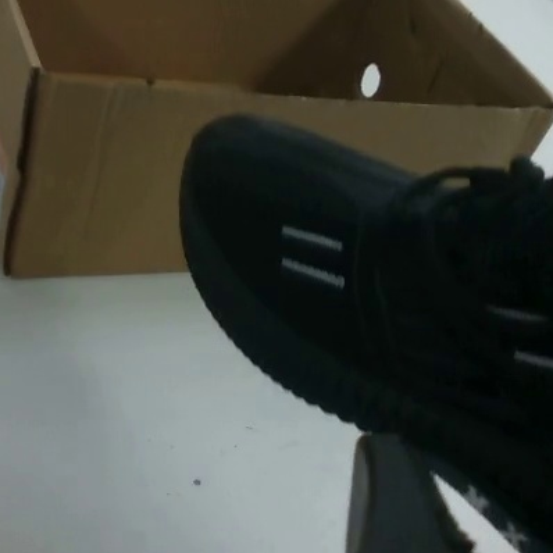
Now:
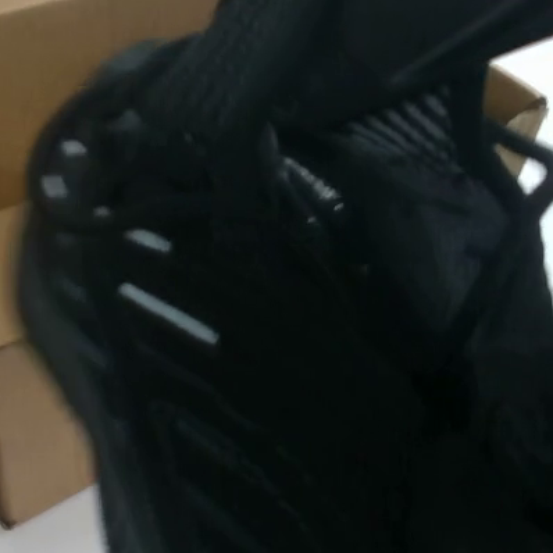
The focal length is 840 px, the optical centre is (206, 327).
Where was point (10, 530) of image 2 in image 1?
[8, 279]
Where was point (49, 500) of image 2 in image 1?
[48, 267]
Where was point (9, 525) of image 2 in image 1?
[9, 273]
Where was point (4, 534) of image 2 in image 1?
[3, 279]
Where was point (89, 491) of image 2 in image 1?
[82, 278]
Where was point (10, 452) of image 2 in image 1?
[37, 191]
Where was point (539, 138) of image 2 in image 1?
out of view
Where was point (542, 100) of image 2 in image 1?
out of view
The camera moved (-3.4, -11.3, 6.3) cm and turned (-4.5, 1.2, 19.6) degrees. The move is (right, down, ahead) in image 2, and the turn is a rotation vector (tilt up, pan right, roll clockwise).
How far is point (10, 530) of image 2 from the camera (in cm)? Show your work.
Match in image 1: (8, 279)
Lens distortion: small
Without the rotation = (8, 279) rotated by (4.5, -1.2, -19.6) degrees = (-27, 286)
Disparity in y = 286 − 530 = -244 px
Pixels from centre = 286 − 327 = -41 px
Depth = (focal length × move down − pixels from centre × move ahead) ÷ disparity = (840 × (-11.3) − (-41) × 6.3) ÷ (-244) = (-9492 − (-258.3)) ÷ (-244) = -9233.7 ÷ (-244) = 37.8 cm
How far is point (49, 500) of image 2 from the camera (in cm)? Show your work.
Match in image 1: (48, 267)
Lens distortion: small
Without the rotation = (48, 267) rotated by (4.5, -1.2, -19.6) degrees = (7, 261)
Disparity in y = 261 − 500 = -239 px
Pixels from centre = 261 − 327 = -66 px
Depth = (focal length × move down − pixels from centre × move ahead) ÷ disparity = (840 × (-11.3) − (-66) × 6.3) ÷ (-239) = (-9492 − (-415.8)) ÷ (-239) = -9076.2 ÷ (-239) = 38.0 cm
